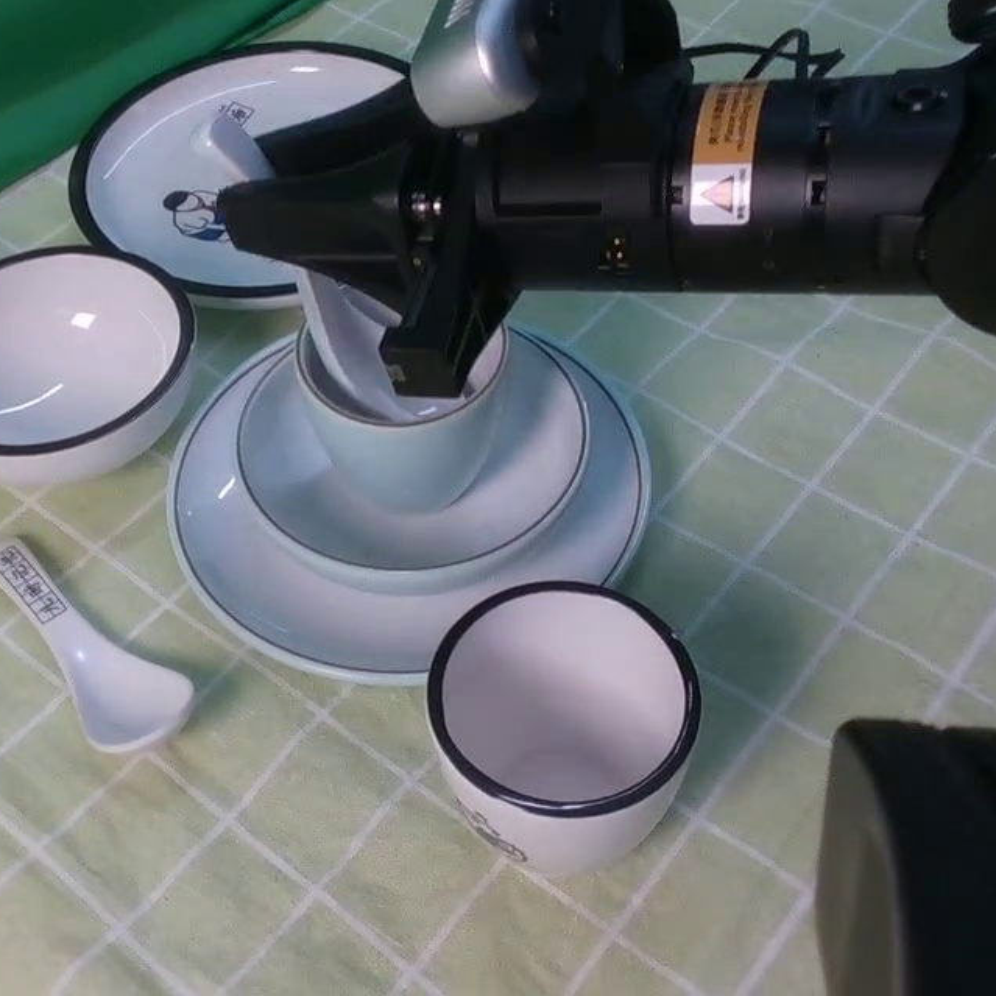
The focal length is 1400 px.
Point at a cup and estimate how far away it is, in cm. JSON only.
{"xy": [563, 678], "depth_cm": 44.1}
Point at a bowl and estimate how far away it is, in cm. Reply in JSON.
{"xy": [44, 367], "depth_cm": 57.3}
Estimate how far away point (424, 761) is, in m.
0.472
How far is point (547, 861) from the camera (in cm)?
40.8
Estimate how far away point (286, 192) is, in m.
0.416
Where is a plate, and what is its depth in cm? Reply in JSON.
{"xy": [147, 183], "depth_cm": 67.4}
